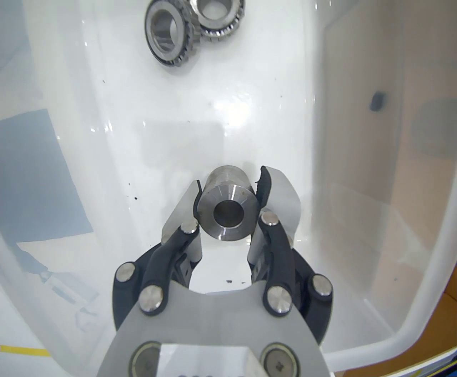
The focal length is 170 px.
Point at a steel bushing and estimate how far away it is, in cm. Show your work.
Pixel: (226, 210)
Endpoints: (198, 203), (258, 203)
Apparent size = 258 − 198 = 60 px
Actual size ≈ 3.5 cm
Depth = focal length × actual size ÷ apparent size = 170 × 3.5 ÷ 60 = 9.9 cm
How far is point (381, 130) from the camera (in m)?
0.08
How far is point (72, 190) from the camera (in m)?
0.15
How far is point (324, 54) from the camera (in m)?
0.12
